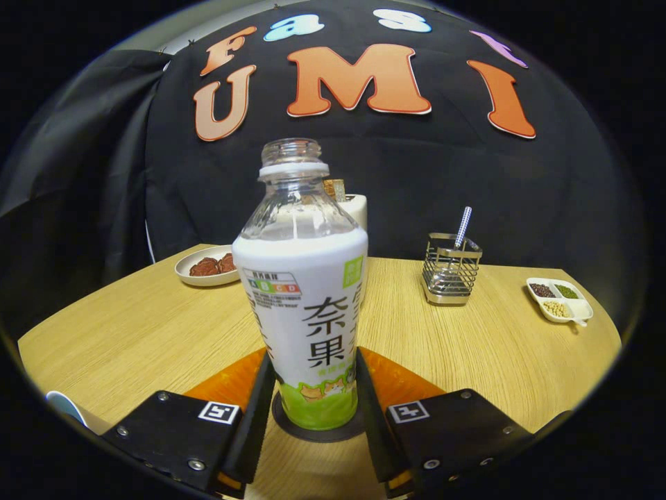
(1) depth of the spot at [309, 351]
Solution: 9 centimeters
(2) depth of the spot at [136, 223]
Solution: 66 centimeters
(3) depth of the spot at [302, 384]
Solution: 10 centimeters
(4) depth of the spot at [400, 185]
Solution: 43 centimeters
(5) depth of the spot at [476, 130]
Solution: 34 centimeters
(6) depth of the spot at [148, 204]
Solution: 69 centimeters
